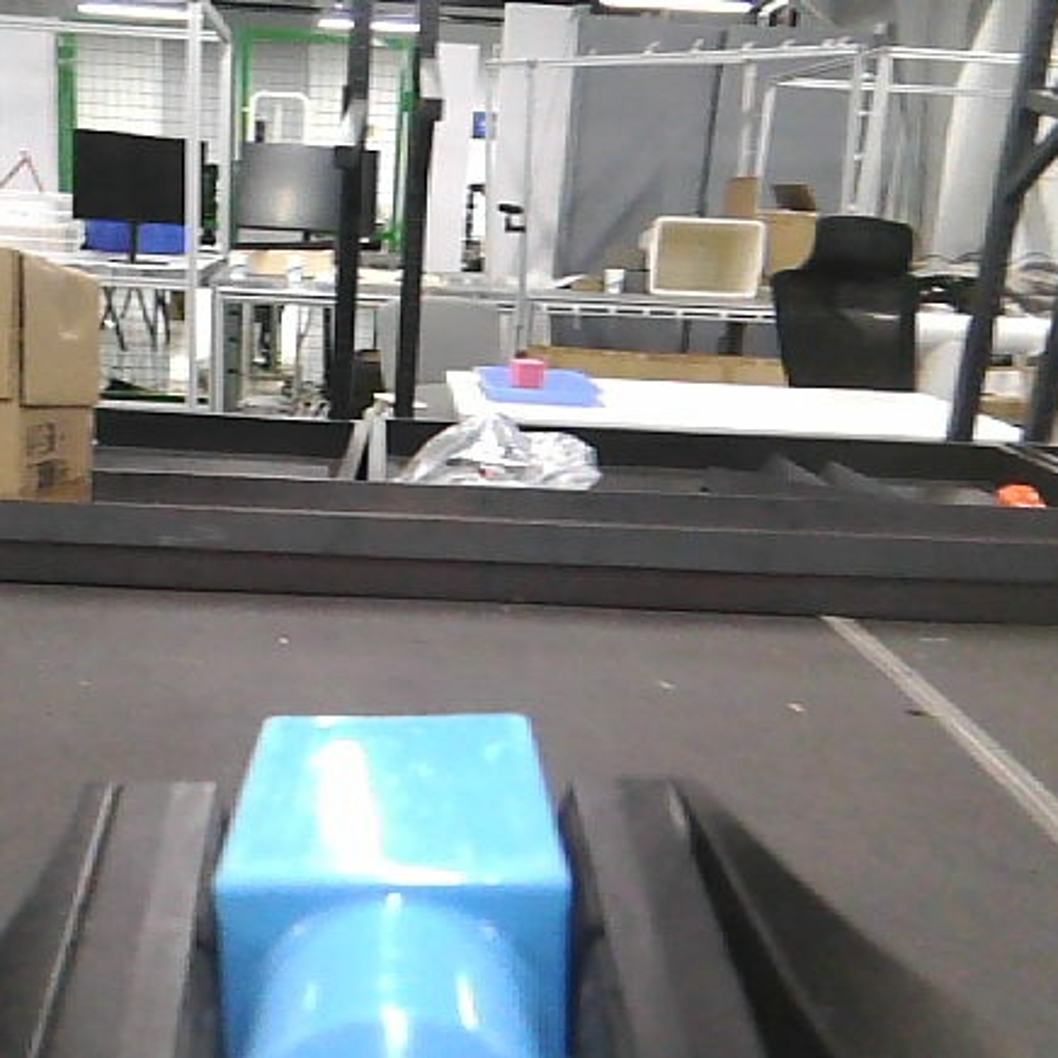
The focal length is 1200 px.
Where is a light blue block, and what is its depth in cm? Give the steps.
Location: (391, 879)
Opposite edges: (222, 940), (566, 940)
Size in the image = 566 - 222 = 344 px
Real size ≈ 2.7 cm
Depth = focal length × real size / size in the image = 1200 × 2.7 / 344 = 9.4 cm
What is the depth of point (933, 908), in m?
0.649
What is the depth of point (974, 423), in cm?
198.6
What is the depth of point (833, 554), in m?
1.050
